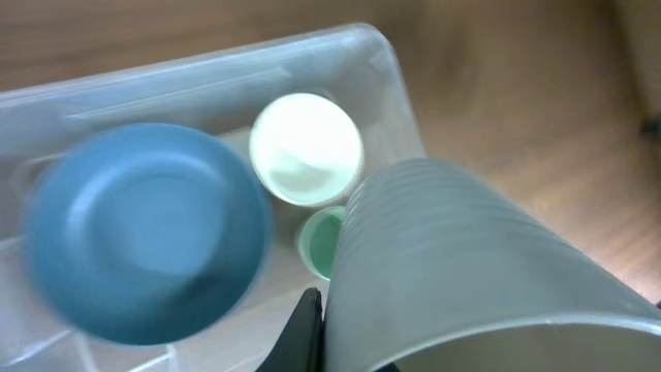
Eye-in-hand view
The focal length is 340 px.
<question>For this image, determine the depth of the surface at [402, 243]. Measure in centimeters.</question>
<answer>approx. 8.1 centimeters</answer>
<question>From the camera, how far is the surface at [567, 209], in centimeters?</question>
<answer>approx. 58.6 centimeters</answer>
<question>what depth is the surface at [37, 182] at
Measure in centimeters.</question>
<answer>approx. 33.5 centimeters</answer>
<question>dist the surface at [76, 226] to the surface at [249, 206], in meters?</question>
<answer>approx. 0.161 meters</answer>
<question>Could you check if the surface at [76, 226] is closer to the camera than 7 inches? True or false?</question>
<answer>false</answer>
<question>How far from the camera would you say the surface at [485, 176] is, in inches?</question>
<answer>approx. 20.8 inches</answer>
